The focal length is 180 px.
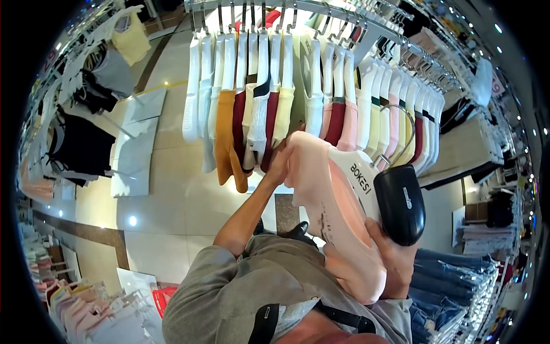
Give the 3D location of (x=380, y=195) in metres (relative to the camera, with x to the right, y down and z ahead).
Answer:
(0.117, 0.012, 0.191)

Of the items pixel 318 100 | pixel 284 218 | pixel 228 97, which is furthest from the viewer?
pixel 284 218

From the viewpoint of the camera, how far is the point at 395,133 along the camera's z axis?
0.36 m

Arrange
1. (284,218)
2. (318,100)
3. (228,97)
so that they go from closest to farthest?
(228,97) < (318,100) < (284,218)

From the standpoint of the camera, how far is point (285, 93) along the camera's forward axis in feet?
1.04

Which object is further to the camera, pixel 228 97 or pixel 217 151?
pixel 217 151

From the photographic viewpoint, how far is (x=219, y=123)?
1.003 ft

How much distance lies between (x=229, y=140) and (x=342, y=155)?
21.5cm

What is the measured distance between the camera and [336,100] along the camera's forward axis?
332mm

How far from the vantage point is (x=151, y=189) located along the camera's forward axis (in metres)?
1.41

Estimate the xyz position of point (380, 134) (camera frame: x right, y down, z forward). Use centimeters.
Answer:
(22.6, -11.8, 35.7)

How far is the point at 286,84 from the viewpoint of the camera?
0.31 m

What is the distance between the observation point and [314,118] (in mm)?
352

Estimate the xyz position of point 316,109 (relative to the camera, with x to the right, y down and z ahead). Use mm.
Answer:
(67, -157, 339)

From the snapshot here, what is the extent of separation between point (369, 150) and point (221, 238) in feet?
1.35

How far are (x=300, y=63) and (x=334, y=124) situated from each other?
8.11 inches

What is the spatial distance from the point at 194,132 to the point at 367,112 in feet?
1.22

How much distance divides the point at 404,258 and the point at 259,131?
327 mm

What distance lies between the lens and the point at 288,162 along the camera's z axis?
44.3 centimetres

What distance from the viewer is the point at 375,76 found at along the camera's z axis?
12.22 inches

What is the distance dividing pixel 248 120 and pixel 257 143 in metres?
0.05

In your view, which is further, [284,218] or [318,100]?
[284,218]

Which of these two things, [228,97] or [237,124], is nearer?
[228,97]
